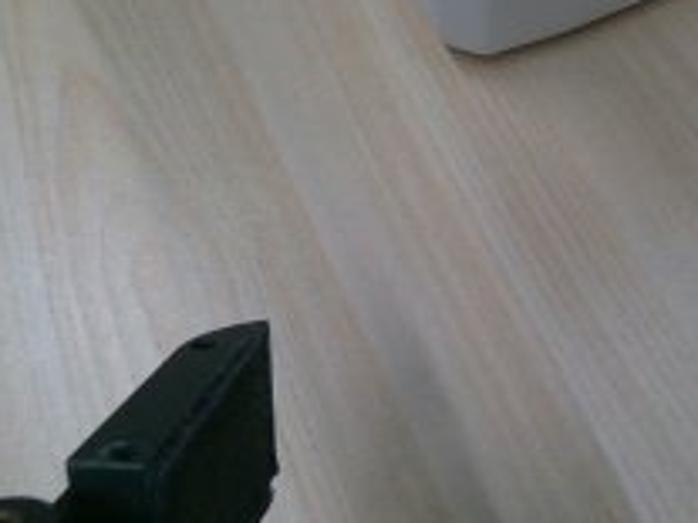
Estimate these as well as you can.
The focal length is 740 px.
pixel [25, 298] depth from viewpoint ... 6.5 in
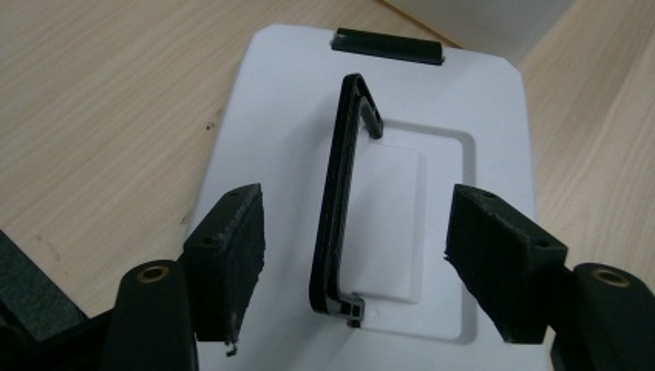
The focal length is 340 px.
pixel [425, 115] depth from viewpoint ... 7.6 in
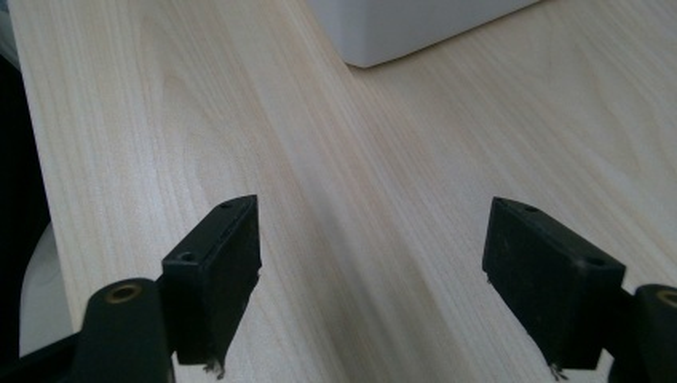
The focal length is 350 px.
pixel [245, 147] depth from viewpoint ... 6.3 in
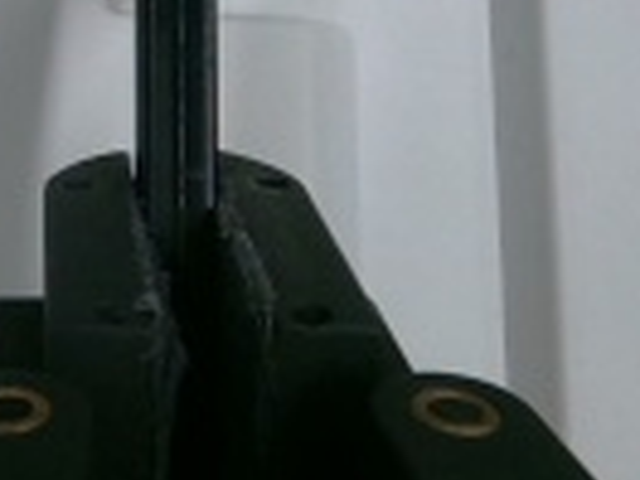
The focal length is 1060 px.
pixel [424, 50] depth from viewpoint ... 8.1 in
